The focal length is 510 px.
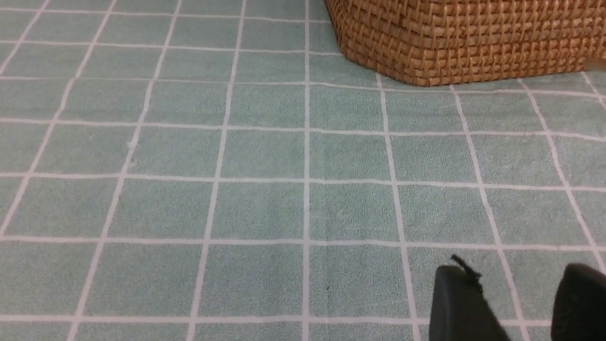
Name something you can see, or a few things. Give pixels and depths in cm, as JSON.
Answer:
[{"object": "basket", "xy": [494, 20], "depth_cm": 30.2}]

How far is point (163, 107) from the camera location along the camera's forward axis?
0.303 metres

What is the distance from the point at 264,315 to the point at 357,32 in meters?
0.193

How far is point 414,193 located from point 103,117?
7.11 inches

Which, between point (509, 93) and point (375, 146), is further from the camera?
point (509, 93)

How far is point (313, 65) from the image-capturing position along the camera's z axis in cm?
33.8

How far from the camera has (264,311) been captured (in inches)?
8.60

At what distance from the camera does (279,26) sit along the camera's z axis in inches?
14.52

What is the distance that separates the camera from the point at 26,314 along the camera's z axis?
0.214 m

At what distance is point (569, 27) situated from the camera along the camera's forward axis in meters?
0.316

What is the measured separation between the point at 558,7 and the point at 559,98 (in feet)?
0.186

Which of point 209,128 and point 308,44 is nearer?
point 209,128

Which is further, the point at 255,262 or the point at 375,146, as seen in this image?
the point at 375,146

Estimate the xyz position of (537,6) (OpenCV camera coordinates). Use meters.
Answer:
(0.139, -0.098, 0.301)

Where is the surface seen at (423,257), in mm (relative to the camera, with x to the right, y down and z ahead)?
(57, 41, 240)

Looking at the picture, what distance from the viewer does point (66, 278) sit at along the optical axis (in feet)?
0.741

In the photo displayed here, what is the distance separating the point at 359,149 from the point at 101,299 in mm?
151

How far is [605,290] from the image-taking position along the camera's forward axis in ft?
0.322
